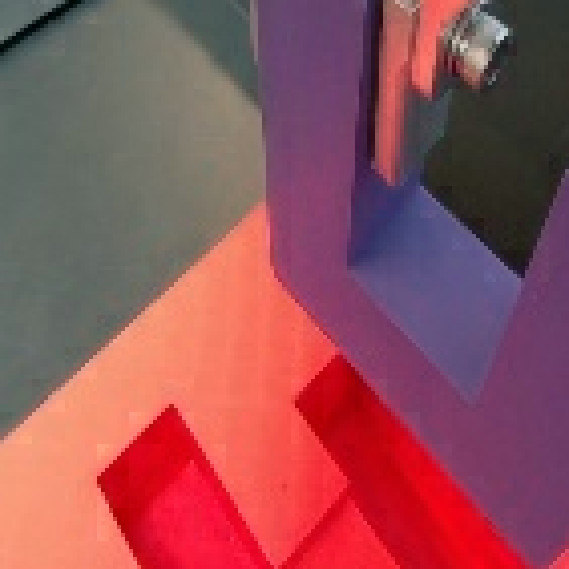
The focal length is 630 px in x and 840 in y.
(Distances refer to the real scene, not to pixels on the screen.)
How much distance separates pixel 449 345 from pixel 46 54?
334 mm

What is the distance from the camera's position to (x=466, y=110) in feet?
0.990

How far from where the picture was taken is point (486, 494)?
6.62 inches

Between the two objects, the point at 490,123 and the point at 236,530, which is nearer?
the point at 236,530

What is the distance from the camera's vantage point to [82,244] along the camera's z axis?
1.119ft

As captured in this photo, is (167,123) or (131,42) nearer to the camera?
(167,123)

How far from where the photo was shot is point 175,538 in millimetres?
267

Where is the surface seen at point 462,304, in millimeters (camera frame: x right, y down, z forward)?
(46, 4, 163)

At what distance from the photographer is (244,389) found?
0.803ft

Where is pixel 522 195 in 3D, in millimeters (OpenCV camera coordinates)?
(113, -32, 292)

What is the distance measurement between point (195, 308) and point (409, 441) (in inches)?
3.96

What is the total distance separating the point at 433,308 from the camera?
16.3cm

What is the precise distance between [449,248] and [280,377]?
3.76 inches

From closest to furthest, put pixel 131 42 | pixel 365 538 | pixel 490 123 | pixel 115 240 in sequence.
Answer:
pixel 365 538 → pixel 490 123 → pixel 115 240 → pixel 131 42

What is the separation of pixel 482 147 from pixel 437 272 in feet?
0.500

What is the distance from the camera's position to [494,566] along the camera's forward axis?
0.826 feet

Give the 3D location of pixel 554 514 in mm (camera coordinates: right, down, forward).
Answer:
(64, 40, 148)

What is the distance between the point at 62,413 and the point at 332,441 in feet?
0.364

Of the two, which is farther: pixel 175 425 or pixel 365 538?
pixel 175 425

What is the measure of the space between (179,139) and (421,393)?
237 millimetres

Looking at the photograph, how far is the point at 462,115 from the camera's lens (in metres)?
0.304

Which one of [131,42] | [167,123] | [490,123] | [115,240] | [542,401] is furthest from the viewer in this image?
[131,42]

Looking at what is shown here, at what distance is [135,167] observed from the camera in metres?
0.360
